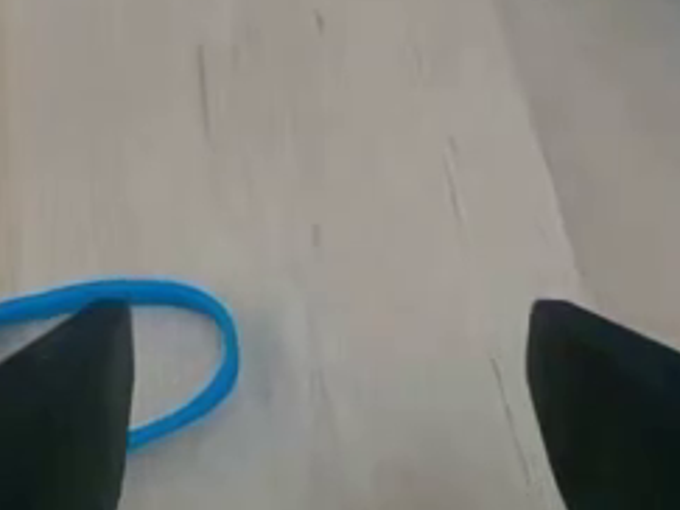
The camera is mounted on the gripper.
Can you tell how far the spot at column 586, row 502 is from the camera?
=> about 3.8 inches
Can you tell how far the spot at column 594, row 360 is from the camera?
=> about 3.7 inches
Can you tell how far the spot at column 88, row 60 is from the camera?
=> about 6.5 inches
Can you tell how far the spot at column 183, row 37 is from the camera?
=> about 6.6 inches
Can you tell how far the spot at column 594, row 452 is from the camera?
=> about 3.7 inches
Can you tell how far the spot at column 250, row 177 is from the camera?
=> about 6.3 inches
